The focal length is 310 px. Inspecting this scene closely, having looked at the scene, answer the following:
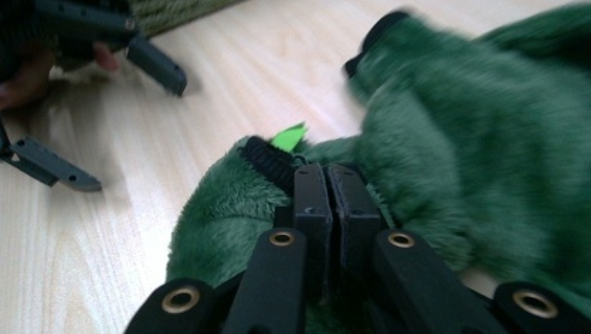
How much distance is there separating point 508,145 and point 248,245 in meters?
0.104

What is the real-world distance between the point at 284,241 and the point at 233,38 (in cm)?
21.6

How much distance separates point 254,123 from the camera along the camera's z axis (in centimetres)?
19.1

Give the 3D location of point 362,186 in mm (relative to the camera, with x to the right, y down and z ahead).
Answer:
(19, 6, 90)

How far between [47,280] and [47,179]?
5.1cm

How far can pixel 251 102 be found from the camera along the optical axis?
0.663 ft

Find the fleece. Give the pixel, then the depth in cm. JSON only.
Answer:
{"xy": [474, 130], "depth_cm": 12.3}

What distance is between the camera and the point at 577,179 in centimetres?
10.3

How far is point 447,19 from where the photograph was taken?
8.77 inches

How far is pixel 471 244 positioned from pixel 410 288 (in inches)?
2.61

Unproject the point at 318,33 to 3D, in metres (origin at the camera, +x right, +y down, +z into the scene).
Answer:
(0.017, -0.102, 0.233)

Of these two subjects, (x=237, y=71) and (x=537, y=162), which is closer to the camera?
(x=537, y=162)

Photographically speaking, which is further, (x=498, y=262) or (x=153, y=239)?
(x=153, y=239)

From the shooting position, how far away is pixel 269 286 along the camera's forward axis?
0.056 m

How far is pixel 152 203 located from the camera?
0.170m

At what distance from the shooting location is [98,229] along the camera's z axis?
16.5 centimetres

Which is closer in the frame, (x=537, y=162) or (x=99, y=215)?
(x=537, y=162)

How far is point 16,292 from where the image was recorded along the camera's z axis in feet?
0.496
